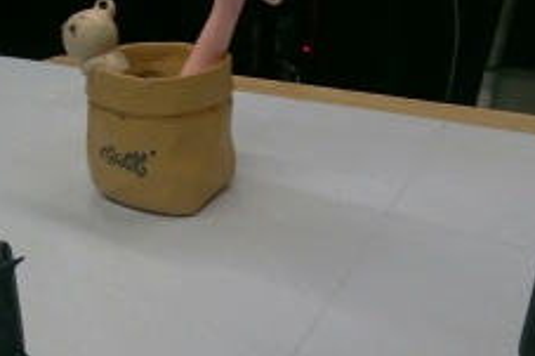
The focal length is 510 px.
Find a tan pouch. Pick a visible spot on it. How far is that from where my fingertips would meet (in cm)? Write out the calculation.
Where the fingertips would meet: pixel (268, 284), depth ≈ 11.2 cm
Tan pouch: pixel (161, 149), depth ≈ 25.8 cm
Forward = object depth - fingertip depth = 25.8 - 11.2 = 14.6 cm
Right of the fingertips ≈ -4.2 cm
Down from the fingertips ≈ -5.7 cm
Total distance = √(forward² + right² + down²) = √(14.6² + (-4.2)² + (-5.7)²) = 16.2 cm
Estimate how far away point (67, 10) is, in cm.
141.7
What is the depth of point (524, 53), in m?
1.43
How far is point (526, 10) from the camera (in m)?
1.38
